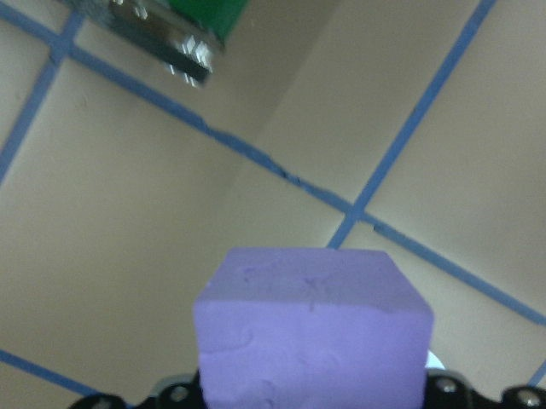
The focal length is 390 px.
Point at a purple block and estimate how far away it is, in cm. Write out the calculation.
Location: (304, 328)
Edges: (196, 328), (431, 328)
Span in pixels = 431 − 196 = 235 px
Physical span ≈ 5.9 cm
Distance = focal length × physical span ÷ span in pixels = 390 × 5.9 ÷ 235 = 9.8 cm
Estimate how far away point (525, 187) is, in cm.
32.5
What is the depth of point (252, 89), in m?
0.287
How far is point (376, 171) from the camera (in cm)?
30.9
